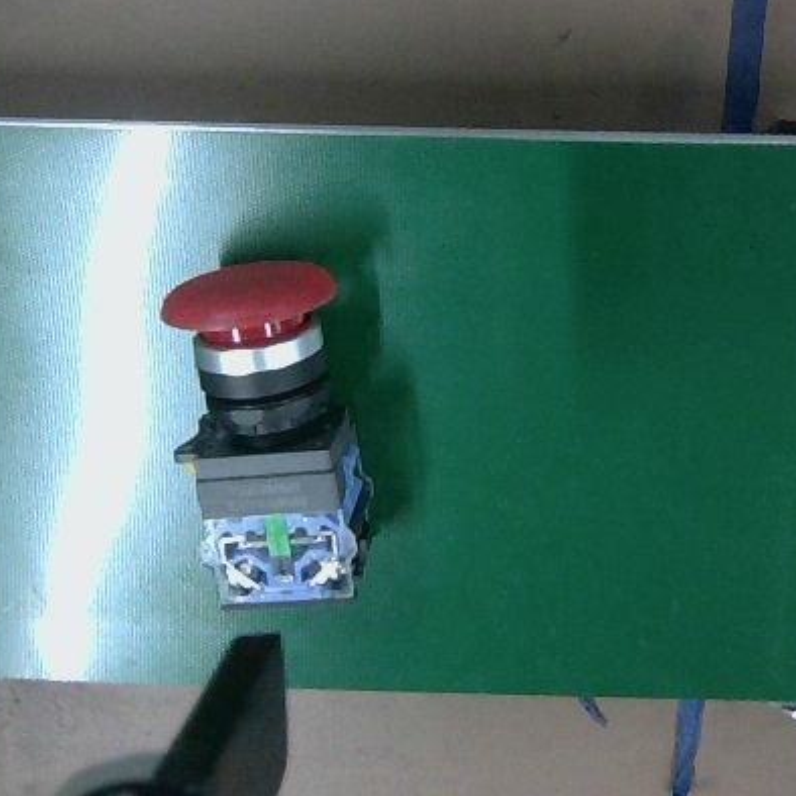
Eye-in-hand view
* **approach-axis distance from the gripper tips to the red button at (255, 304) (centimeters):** 5
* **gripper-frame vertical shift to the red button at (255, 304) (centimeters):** 5 up
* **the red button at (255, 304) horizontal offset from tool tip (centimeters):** 6 to the left
